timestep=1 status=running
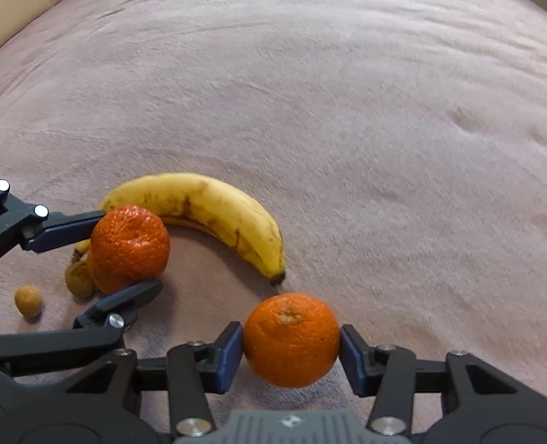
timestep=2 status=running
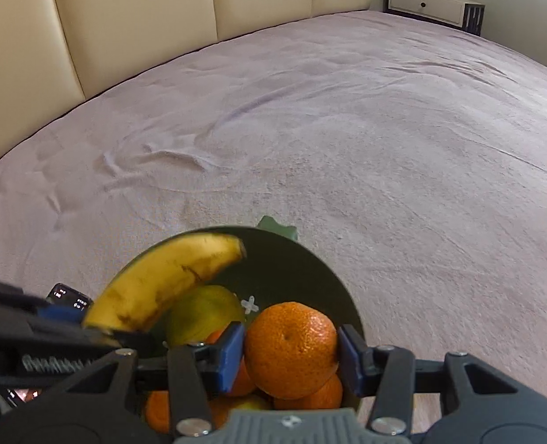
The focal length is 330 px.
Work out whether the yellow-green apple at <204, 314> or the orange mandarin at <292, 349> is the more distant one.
yellow-green apple
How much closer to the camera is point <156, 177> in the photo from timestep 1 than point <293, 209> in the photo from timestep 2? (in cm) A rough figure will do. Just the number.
15
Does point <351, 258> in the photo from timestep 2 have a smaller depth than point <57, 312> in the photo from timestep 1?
No
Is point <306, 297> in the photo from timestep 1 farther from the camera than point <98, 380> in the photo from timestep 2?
Yes
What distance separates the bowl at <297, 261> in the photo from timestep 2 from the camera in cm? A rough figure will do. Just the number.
25
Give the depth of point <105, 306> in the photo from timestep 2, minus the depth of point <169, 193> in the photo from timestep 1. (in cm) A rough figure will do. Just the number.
-5
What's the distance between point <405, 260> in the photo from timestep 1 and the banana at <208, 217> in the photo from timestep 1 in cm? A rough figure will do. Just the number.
13
